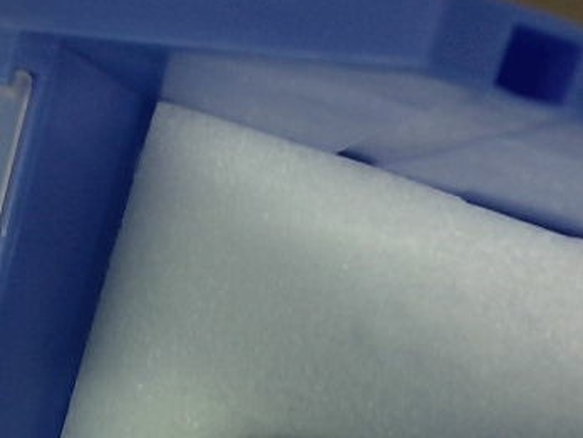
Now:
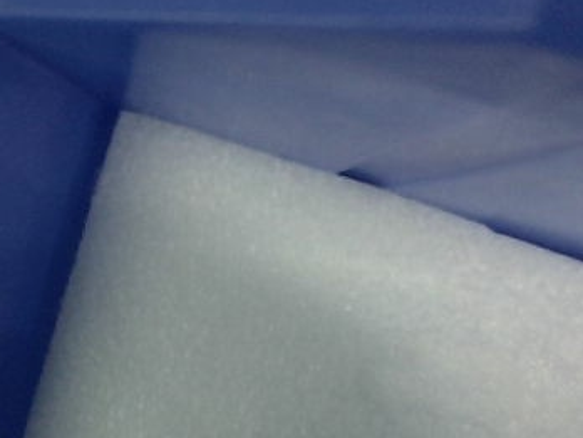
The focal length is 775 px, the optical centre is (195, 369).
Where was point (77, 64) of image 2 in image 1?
[125, 69]
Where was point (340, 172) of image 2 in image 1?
[338, 152]
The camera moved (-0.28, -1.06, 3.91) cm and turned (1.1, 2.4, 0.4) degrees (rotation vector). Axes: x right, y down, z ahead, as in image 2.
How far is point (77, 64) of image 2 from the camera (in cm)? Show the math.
Same point in image 1: (125, 69)
Lens distortion: small
With the camera's turn undone = (125, 69) rotated by (-1.1, -2.4, -0.4) degrees = (91, 85)
Shift in y = 85 - 64 = 21 px
Pixels from centre = 85 - 369 = -284 px
Depth = (focal length * move down - pixels from centre * move ahead) / shift = (775 * (-1.06) - (-284) * 3.91) / 21 = (-821.5 - (-1110.44)) / 21 = 288.94 / 21 = 13.8 cm
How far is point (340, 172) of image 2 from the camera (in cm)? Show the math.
Same point in image 1: (338, 152)
Lens distortion: small
With the camera's turn undone = (338, 152) rotated by (-1.1, -2.4, -0.4) degrees = (303, 168)
Shift in x = 303 - 340 = -37 px
Pixels from centre = 303 - 195 = 108 px
Depth = (focal length * move right - pixels from centre * move ahead) / shift = (775 * (-0.28) - 108 * 3.91) / (-37) = (-217 - 422.28) / (-37) = -639.28 / (-37) = 17.3 cm
